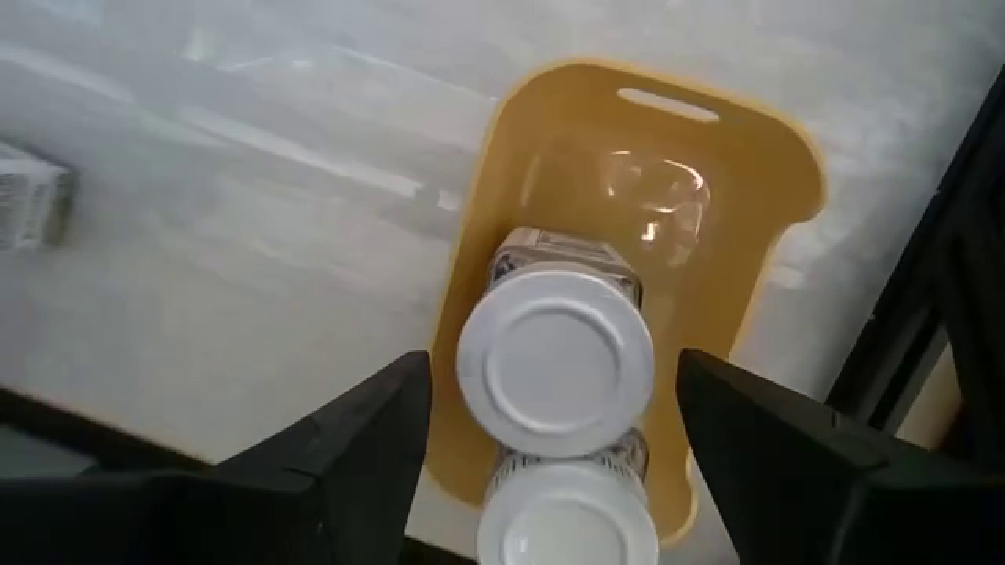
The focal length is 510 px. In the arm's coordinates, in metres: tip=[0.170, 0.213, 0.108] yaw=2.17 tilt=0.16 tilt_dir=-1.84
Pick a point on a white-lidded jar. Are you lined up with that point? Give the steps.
White-lidded jar: at (553, 364)
Going straight down, the gripper lands at: (562, 354)
Error right in the image: about -0.002 m
Error up in the image: about -0.002 m
Image right, in the arm's axes = (cos(yaw), sin(yaw)) = (cos(2.17), sin(2.17)) = (-0.564, 0.826)
Image up, in the arm's axes = (-sin(yaw), cos(yaw)) = (-0.826, -0.564)
Move = error right * image right + error up * image up = -0.002 * (-0.564, 0.826) + (-0.002) * (-0.826, -0.564) = (0.003, -0.001) m
New position = tip + move = (0.170, 0.213) + (0.003, -0.001) = (0.173, 0.212) m
Distance to move = sqrt(0.003^2 + (-0.001)^2) = 0.003 m
Lined up (within 0.02 m)? 0.003 < 0.02, so yes
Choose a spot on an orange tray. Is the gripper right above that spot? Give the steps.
Orange tray: at (785, 142)
Going straight down, the gripper lands at: (562, 354)
Error right in the image: about 0.065 m
Error up in the image: about 0.050 m
Image right, in the arm's axes = (cos(yaw), sin(yaw)) = (cos(2.17), sin(2.17)) = (-0.564, 0.826)
Image up, in the arm's axes = (-sin(yaw), cos(yaw)) = (-0.826, -0.564)
Move = error right * image right + error up * image up = 0.065 * (-0.564, 0.826) + 0.050 * (-0.826, -0.564) = (-0.078, 0.025) m
New position = tip + move = (0.170, 0.213) + (-0.078, 0.025) = (0.092, 0.238) m
Distance to move = sqrt((-0.078)^2 + 0.025^2) = 0.082 m
Lined up (within 0.02 m)? 0.082 >= 0.02, so no
